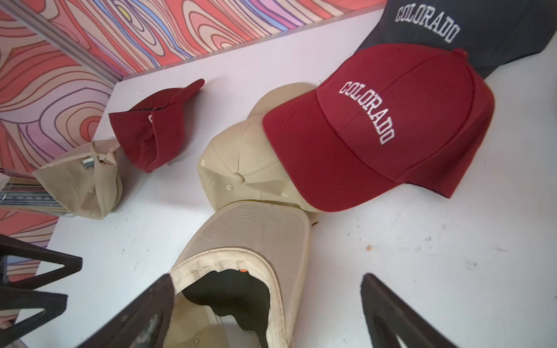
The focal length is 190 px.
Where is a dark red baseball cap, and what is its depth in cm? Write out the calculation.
Position in the image: (391, 125)
Edge pixels: (299, 191), (479, 76)
Size in pixels = √((479 - 299)² + (191 - 76)²) = 214 px
True size ≈ 22.9 cm
Depth = focal length · true size / size in pixels = 190 · 22.9 / 214 = 20.3 cm
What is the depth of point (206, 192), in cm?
31.3
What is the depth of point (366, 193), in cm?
24.0
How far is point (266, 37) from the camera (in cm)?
47.0
